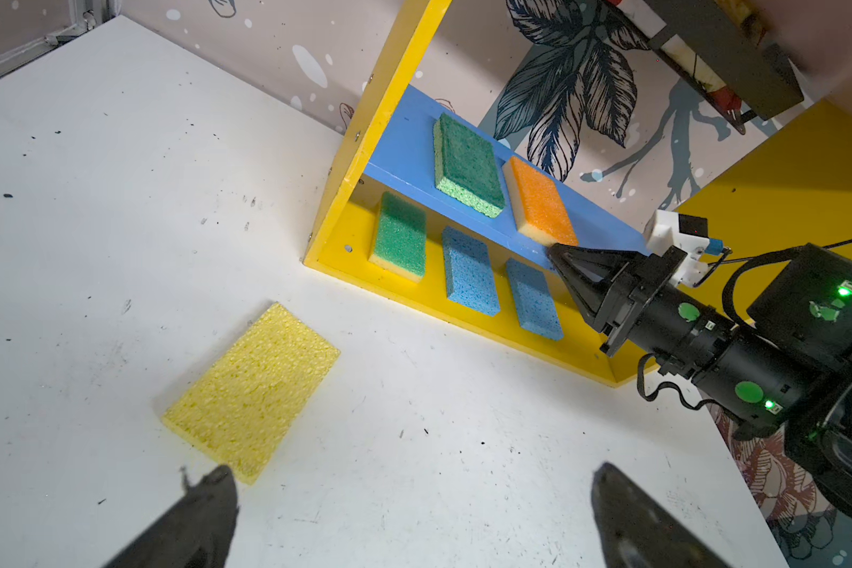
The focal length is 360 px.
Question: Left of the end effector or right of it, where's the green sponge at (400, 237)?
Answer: It's left for the green sponge at (400, 237).

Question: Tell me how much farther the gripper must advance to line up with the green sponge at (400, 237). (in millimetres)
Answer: Around 363 millimetres forward.

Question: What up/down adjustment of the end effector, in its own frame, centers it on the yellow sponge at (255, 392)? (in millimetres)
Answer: It's 115 millimetres down.

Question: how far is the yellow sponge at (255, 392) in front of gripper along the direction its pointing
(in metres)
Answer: 0.152 metres in the pointing direction.

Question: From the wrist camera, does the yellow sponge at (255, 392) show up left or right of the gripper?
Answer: Hmm, left.

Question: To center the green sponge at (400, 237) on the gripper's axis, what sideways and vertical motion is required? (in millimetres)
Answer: Move the gripper 10 millimetres left and 77 millimetres down.

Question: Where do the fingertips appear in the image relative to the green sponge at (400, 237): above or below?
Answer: In the image, the fingertips are below the green sponge at (400, 237).

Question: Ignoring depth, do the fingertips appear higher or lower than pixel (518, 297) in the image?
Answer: In the image, the fingertips appear lower than pixel (518, 297).

